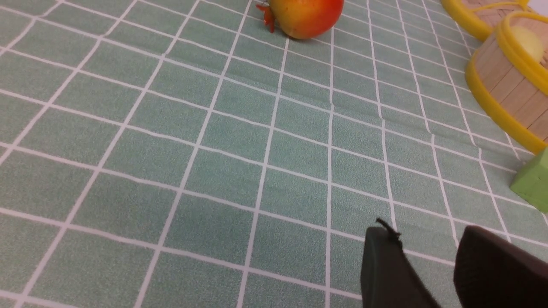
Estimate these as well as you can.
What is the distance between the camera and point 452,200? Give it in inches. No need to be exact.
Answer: ~12 inches
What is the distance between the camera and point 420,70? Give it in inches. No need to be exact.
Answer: ~18 inches
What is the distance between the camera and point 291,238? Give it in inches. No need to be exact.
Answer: ~9 inches
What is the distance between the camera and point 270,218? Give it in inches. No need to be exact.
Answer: ~10 inches
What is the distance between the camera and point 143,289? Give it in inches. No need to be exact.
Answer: ~8 inches
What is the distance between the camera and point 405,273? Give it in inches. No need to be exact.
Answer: ~3 inches
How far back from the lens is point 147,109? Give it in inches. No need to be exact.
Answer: ~11 inches
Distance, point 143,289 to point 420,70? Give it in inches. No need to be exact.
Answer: ~15 inches
